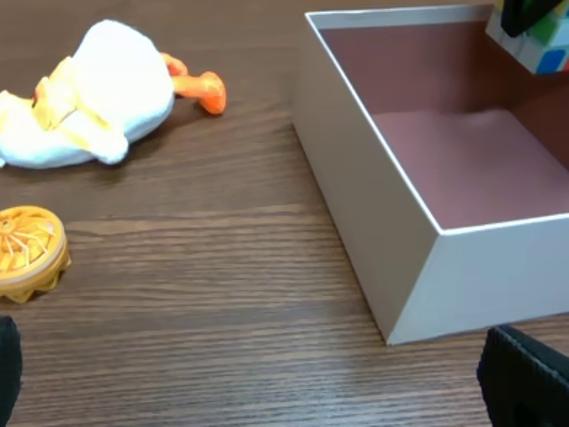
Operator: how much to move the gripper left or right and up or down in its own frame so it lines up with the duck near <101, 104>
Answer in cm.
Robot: In the gripper's frame, pointing the fingers straight at the duck near <101, 104> calls for a shift of 9.8 centimeters to the left and 2.1 centimeters down.
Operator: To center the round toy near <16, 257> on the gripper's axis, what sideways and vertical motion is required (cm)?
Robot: In gripper coordinates, pointing the fingers straight at the round toy near <16, 257> calls for a shift of 12.3 centimeters to the left and 7.4 centimeters down.
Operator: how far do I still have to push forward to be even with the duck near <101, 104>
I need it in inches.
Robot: Roughly 8.7 inches.
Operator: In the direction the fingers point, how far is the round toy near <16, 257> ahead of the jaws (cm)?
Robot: Still 13.0 centimeters.
